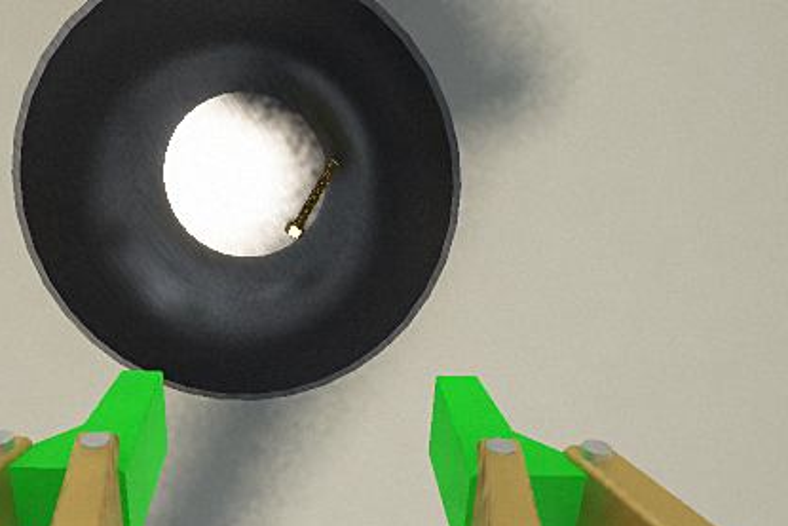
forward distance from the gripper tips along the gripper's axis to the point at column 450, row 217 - 16 cm
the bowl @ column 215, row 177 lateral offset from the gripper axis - 4 cm to the left
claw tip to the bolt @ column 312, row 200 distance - 21 cm
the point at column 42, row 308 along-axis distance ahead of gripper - 21 cm
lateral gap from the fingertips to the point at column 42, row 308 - 13 cm to the left
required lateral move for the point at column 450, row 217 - right
